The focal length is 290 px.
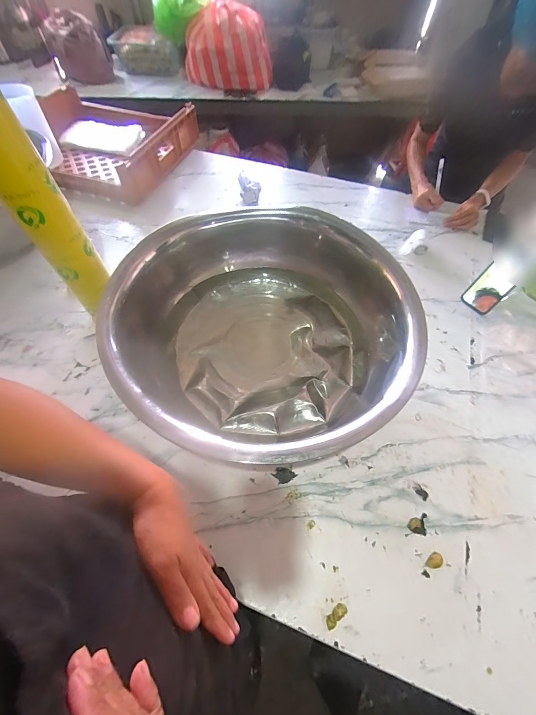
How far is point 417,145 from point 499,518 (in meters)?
1.23

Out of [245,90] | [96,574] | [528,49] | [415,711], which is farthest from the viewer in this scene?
[245,90]

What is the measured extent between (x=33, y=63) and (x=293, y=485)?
2.75 m

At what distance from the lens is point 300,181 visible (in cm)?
111.3

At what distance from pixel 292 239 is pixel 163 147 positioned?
2.546 feet

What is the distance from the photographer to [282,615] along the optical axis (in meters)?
0.43

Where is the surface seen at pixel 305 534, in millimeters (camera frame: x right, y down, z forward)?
(61, 291, 479)

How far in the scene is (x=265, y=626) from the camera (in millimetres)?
912

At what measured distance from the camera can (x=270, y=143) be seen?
2.23 m

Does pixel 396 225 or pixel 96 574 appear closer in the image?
pixel 96 574

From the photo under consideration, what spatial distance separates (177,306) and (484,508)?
73.0cm

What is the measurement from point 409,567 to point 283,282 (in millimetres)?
616

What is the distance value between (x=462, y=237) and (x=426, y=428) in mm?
692

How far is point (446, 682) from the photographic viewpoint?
39.4 cm

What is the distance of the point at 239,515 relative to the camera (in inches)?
19.33

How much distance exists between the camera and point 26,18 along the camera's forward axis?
1.59m

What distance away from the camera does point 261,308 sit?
699 millimetres

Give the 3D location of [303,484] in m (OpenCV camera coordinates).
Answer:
(0.063, 0.226, 0.520)

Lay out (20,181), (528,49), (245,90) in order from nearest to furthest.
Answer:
(20,181) < (528,49) < (245,90)

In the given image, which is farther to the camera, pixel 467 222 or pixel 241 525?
pixel 467 222

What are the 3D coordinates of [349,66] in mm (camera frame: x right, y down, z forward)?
(565, -2015, 2022)

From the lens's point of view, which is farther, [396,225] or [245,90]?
[245,90]

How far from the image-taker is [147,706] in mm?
178
